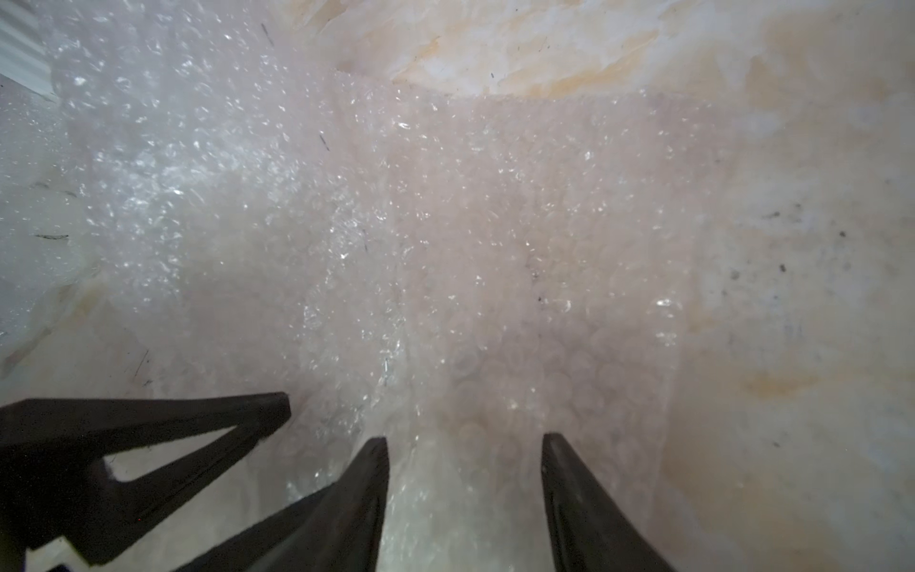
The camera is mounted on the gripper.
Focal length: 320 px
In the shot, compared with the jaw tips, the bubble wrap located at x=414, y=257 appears higher.
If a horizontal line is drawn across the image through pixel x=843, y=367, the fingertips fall below it.
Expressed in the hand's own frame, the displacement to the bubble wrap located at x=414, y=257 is 2.4 cm left, 2.7 cm up and 8.4 cm forward.
